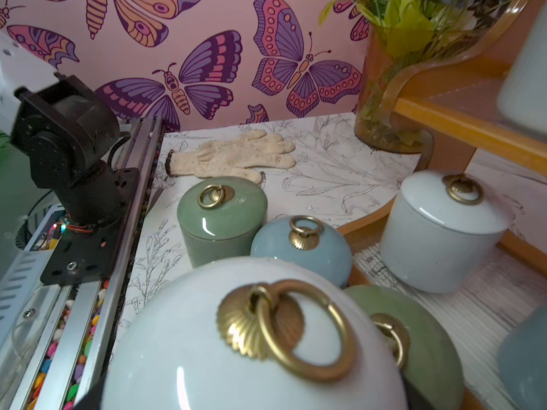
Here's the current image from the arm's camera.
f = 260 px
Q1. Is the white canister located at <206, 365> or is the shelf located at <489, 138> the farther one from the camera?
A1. The shelf

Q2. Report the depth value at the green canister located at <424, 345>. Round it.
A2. 6 inches

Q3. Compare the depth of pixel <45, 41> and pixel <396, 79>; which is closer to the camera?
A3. Pixel <396, 79>

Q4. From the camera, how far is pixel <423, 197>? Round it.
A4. 8 inches

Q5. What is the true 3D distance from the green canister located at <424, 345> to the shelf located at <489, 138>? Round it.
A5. 4 inches

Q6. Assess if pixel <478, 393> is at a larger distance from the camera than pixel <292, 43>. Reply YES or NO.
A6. NO

